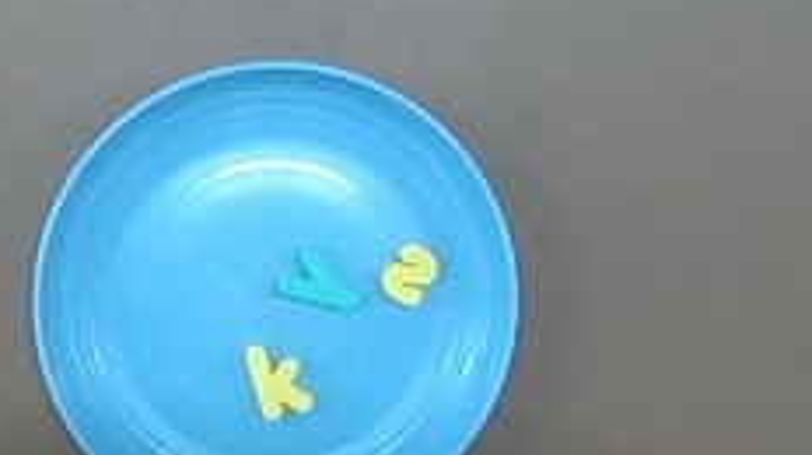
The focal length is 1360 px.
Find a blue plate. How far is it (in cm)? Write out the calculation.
Pixel: (271, 260)
Endpoints: (36, 302), (516, 302)
Apparent span = 516 - 36 = 480 px
Actual span: about 19.6 cm
Depth = focal length * actual span / apparent span = 1360 * 19.6 / 480 = 55.5 cm
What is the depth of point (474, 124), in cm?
56.7
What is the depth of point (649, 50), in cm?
56.3
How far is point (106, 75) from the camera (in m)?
0.563
